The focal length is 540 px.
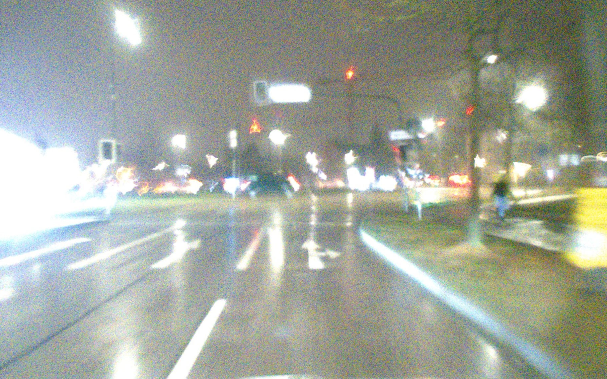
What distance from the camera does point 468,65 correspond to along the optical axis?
1093 cm

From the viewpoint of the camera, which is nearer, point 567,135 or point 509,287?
point 509,287

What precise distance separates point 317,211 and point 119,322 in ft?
67.7

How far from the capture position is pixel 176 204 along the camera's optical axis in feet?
102

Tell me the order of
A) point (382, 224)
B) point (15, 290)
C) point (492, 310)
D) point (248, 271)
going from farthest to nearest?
point (382, 224) > point (248, 271) > point (15, 290) > point (492, 310)

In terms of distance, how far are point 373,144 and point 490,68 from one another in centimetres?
1611

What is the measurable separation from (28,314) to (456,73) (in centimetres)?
895

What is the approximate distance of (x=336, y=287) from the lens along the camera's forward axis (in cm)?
822

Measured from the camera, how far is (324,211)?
2627 cm

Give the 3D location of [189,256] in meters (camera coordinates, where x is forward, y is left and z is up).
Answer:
(11.59, 2.44, -1.36)

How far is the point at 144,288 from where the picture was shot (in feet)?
26.4

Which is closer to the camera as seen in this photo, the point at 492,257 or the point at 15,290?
the point at 15,290

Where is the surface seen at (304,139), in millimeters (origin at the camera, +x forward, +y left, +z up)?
(26300, -58, 2317)

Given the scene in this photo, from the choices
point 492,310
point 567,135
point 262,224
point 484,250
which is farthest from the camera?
point 567,135

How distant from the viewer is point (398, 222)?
713 inches

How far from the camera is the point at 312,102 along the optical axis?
26.1 meters

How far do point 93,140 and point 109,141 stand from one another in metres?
0.65

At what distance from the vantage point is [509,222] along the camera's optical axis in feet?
58.3

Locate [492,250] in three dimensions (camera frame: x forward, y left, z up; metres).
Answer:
(10.33, -3.62, -1.11)

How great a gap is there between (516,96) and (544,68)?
76.0 feet

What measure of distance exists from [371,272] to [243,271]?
2.26 metres

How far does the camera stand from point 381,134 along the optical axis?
2624 cm

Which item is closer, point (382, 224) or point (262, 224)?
point (382, 224)
